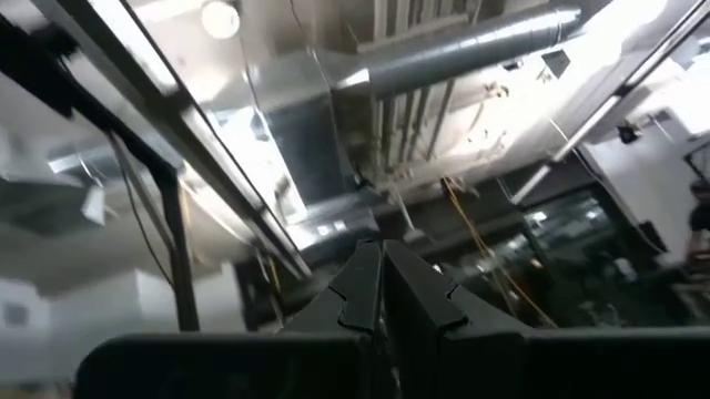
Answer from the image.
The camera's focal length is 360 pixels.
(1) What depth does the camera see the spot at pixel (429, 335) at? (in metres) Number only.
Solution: 0.066
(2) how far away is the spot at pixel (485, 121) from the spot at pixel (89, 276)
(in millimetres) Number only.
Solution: 4135
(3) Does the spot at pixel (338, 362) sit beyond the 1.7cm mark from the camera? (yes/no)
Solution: Yes
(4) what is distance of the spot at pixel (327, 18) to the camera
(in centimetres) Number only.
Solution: 201.9
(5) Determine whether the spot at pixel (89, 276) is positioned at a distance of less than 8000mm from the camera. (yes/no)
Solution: Yes
